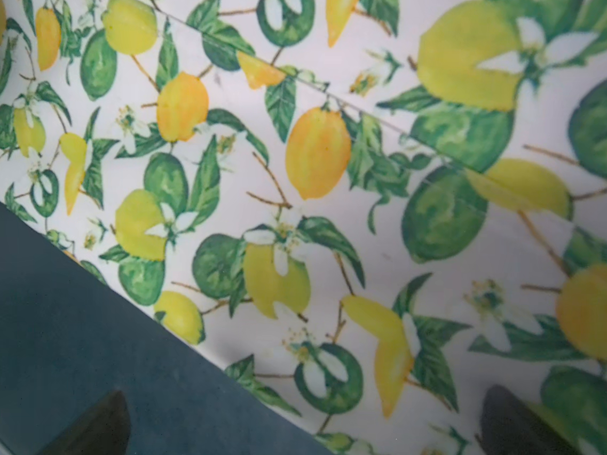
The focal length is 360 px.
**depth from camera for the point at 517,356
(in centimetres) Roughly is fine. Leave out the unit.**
10

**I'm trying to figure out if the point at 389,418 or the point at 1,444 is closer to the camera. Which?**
point at 389,418

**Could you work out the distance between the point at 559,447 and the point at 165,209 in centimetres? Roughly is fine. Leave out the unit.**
13

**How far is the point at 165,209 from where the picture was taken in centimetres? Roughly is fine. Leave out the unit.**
14

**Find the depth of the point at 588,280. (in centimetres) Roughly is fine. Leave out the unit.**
9

